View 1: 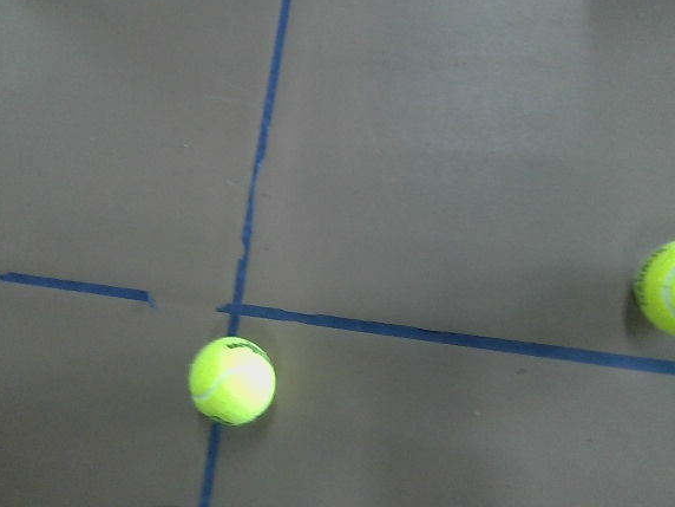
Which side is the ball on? left
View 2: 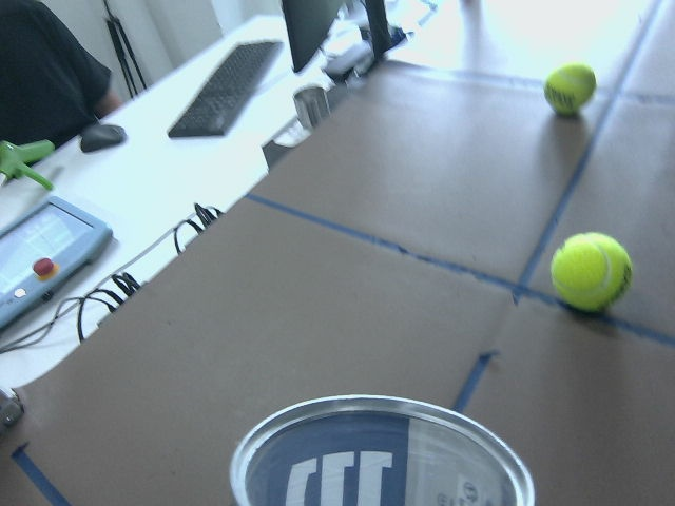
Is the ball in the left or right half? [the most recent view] right
